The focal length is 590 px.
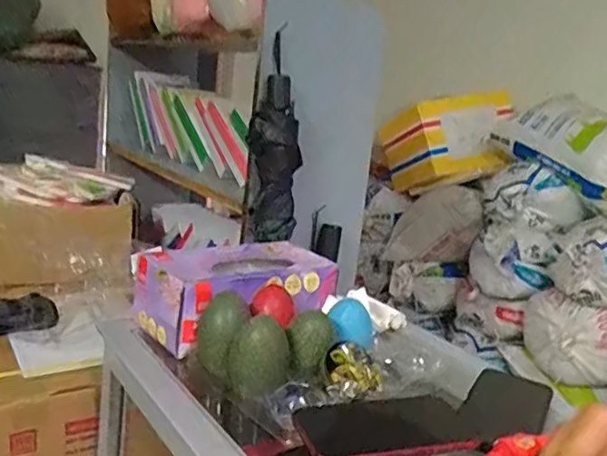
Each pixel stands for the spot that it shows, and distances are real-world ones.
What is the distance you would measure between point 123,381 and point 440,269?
1.87 meters

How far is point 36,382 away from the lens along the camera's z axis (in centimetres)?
77.9

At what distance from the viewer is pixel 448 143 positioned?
2.43 m

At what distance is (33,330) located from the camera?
94.5cm

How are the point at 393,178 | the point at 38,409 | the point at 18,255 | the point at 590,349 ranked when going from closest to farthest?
the point at 38,409 < the point at 18,255 < the point at 590,349 < the point at 393,178

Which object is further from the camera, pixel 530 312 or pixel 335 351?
pixel 530 312

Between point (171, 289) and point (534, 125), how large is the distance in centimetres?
189.0

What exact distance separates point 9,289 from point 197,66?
2.154 ft

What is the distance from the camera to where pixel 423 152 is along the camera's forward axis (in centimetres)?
246.0

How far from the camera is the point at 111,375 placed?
718mm

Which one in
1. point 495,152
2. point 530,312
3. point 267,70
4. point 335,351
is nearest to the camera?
point 335,351

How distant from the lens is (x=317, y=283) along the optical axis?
0.77 m

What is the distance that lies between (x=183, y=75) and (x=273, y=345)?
96.2 centimetres

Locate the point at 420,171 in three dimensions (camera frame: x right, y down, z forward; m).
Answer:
(0.503, -0.244, 2.550)

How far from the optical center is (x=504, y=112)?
2.53 metres

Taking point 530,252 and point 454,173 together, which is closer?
point 530,252

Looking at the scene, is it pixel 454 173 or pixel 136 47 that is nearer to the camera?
pixel 136 47

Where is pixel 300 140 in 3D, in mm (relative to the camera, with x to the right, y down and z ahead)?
(-4, -130, 882)

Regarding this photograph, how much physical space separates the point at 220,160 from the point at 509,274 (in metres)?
1.37

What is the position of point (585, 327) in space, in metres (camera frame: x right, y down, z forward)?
(0.909, 0.320, 1.913)

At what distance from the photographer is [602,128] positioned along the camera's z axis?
201.2cm

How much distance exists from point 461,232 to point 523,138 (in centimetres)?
42.2

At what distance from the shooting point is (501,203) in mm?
2173
